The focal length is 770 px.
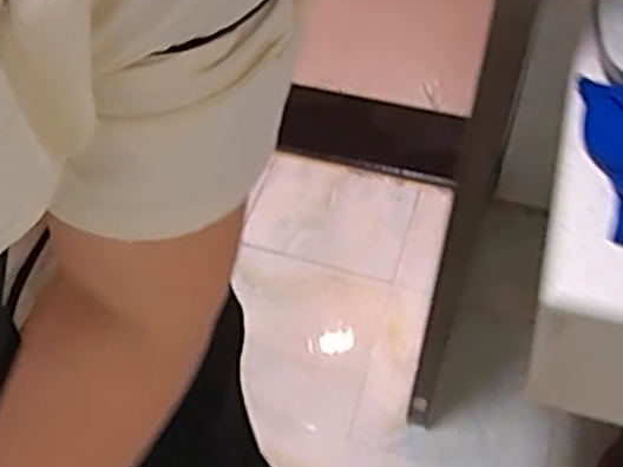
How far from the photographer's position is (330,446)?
4.054 feet

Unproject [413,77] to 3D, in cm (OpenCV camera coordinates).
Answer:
(22.0, -34.2, 168.7)

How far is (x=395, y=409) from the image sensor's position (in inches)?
50.20

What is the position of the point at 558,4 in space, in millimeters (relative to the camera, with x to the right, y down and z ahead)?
(285, -267, 906)

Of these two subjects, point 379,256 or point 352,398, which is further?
point 379,256

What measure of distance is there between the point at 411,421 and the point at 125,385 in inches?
38.33

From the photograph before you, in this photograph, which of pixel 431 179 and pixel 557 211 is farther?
pixel 431 179

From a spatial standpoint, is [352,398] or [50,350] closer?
[50,350]

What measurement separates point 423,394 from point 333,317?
232mm

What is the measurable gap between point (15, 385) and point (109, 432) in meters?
0.057

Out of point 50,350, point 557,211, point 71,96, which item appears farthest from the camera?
point 557,211

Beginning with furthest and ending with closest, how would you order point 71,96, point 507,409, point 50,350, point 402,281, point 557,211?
point 402,281
point 507,409
point 557,211
point 50,350
point 71,96

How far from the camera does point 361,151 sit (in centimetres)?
159.4

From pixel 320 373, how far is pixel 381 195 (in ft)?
1.354

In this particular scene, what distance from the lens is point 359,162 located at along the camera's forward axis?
5.158 ft

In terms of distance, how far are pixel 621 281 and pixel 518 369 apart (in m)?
0.758

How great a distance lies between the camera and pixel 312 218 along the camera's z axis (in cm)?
154.7

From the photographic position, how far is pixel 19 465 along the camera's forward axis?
35.6 cm

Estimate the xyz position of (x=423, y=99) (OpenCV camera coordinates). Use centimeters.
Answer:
(23.6, -28.8, 166.0)

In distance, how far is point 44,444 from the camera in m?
0.353

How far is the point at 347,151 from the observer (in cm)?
160.3

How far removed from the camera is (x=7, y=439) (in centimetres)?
35.9

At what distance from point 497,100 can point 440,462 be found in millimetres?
717
